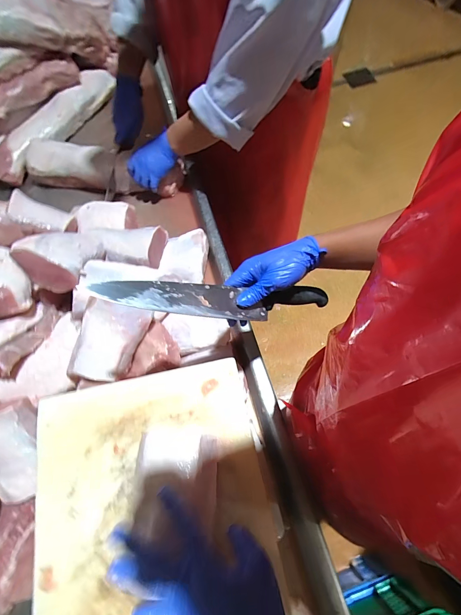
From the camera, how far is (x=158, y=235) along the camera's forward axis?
673 mm

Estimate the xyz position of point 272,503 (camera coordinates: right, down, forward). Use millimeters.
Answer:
(71, 337, 447)

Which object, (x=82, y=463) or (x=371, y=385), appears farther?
(x=82, y=463)

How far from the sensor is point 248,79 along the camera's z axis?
63.9cm

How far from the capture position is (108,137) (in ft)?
3.693

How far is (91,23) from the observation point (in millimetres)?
1082

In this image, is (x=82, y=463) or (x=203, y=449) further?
(x=82, y=463)

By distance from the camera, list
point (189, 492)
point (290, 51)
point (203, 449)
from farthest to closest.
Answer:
point (290, 51) → point (203, 449) → point (189, 492)

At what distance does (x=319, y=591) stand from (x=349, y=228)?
57.5 cm

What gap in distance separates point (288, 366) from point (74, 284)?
3.702ft

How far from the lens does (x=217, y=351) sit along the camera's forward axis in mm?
586

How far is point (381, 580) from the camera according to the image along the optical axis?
0.839 metres

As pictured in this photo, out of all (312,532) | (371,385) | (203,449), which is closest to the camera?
(371,385)

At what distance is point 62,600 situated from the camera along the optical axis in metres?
0.305

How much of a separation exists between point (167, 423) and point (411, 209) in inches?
14.63

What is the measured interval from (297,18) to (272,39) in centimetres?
4.8

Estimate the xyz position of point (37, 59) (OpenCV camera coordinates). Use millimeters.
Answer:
(-584, -729, 998)

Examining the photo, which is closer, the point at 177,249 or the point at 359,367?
the point at 359,367

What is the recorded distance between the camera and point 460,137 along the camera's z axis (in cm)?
19.9

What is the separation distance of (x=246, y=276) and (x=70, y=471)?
1.196 ft

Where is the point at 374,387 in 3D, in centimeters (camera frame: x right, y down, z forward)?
(10.7, 6.2, 20.7)

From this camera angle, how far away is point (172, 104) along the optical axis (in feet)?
3.661

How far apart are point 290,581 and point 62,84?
1.472 m
